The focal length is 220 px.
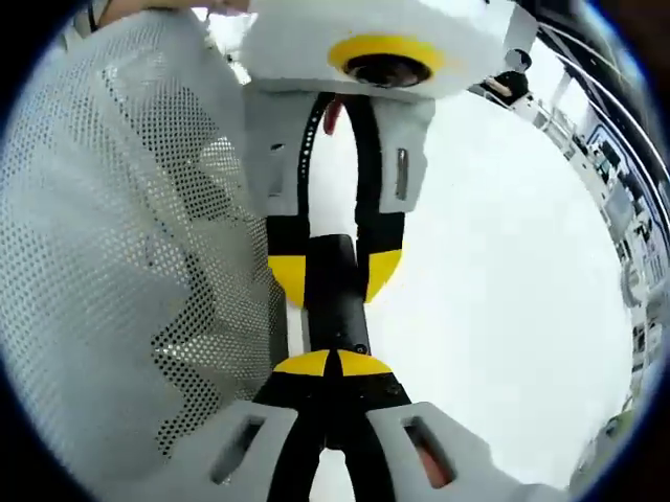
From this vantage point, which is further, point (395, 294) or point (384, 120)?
point (395, 294)

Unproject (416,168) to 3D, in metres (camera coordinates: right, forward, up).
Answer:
(0.044, 0.105, 0.044)

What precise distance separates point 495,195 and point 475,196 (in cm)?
4.8

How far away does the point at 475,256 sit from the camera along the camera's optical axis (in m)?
0.19

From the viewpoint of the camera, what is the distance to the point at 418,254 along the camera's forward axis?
182 mm

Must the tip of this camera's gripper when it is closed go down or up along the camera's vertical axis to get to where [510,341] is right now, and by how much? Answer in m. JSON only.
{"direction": "down", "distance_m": 0.031}

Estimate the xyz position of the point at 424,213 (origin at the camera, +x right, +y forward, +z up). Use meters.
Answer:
(0.091, 0.205, 0.037)

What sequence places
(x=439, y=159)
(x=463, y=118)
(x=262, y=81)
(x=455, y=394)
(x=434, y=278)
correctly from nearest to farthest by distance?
(x=262, y=81) → (x=455, y=394) → (x=434, y=278) → (x=439, y=159) → (x=463, y=118)

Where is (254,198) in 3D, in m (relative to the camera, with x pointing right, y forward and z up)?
(-0.038, 0.101, 0.026)

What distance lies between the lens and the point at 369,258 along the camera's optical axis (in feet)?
0.42

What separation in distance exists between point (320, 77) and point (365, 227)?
0.264ft

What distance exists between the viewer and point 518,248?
7.85 inches

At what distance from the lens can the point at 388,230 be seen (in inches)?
4.78

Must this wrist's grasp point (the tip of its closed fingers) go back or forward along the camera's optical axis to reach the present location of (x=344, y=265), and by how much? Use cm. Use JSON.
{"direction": "forward", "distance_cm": 3.2}

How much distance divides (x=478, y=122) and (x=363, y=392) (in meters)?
0.57

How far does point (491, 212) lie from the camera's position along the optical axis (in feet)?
0.72

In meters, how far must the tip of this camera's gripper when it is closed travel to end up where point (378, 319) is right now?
0.03

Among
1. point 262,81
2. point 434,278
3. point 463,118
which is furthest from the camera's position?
point 463,118

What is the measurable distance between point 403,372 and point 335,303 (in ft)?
0.24

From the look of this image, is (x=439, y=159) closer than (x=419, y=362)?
No

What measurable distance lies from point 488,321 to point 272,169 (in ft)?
0.68

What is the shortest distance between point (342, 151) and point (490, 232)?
0.20 metres

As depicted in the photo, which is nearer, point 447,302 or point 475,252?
point 447,302

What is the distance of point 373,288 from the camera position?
142 mm

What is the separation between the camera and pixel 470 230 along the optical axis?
202 mm

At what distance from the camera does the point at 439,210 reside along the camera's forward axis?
0.21m

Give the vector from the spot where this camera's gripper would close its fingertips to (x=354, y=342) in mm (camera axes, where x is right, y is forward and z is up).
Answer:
(2, 5, -3)
